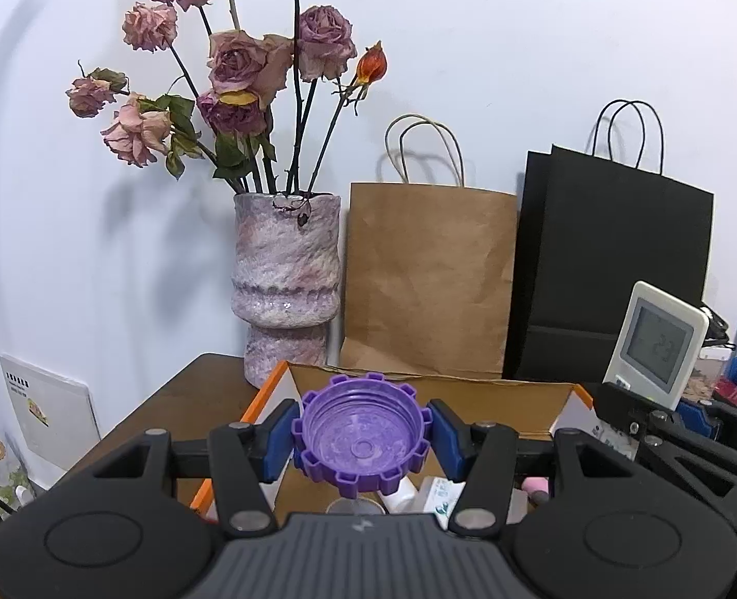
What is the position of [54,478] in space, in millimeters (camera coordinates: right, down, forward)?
(-938, 522, 764)

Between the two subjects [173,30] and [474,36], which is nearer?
[173,30]

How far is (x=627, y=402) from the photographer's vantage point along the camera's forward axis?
0.139 metres

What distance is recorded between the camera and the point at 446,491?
0.825ft

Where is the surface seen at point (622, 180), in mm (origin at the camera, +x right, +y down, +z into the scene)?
(287, -137, 352)

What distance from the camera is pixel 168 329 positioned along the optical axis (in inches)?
23.02

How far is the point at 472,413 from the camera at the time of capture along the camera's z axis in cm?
39.6

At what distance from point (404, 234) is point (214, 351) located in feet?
1.174

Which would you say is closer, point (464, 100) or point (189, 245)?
point (464, 100)

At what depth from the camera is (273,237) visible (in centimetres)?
38.9

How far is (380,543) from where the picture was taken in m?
0.053

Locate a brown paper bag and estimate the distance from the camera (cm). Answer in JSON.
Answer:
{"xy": [428, 279], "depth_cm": 44.5}

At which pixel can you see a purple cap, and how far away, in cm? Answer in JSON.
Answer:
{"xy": [361, 439], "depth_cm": 13.6}

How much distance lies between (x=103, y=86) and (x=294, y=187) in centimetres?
29.0

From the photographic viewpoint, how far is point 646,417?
122 mm

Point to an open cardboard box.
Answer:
[418,387]

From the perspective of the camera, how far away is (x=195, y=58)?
1.508ft

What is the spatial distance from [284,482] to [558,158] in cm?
42.1

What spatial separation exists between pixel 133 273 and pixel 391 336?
0.449 m

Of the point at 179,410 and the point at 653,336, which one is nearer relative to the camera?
the point at 653,336
